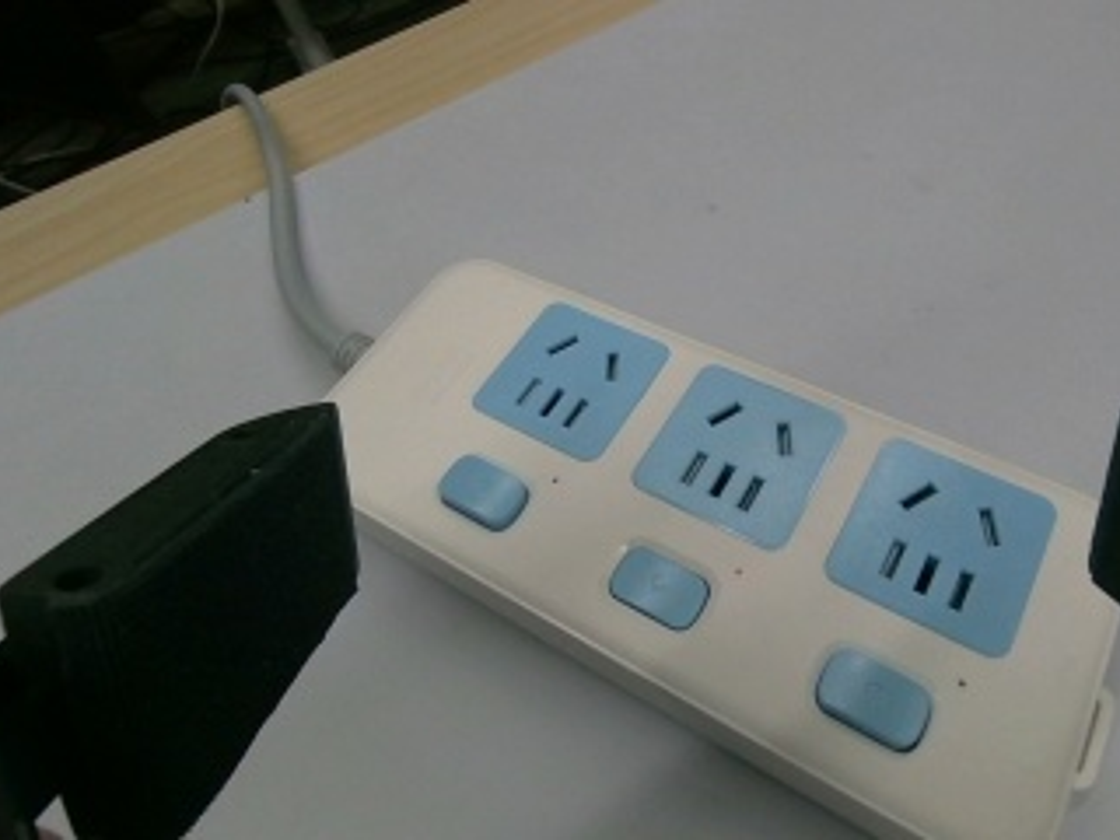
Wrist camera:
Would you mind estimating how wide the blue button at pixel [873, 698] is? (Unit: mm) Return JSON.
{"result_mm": 12}

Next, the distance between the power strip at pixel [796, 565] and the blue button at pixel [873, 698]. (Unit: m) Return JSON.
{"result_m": 0.027}

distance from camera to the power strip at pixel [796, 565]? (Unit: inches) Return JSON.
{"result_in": 5.5}

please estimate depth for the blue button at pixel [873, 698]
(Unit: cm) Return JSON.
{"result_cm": 12.5}

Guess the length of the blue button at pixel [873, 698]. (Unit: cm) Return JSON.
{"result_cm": 1.7}

